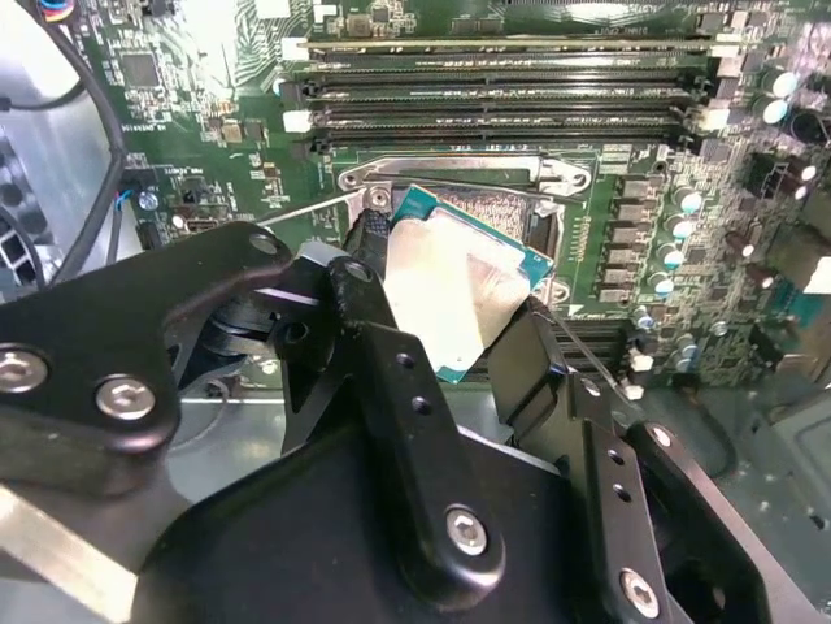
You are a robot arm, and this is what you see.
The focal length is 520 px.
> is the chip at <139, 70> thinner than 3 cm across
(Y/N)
Y
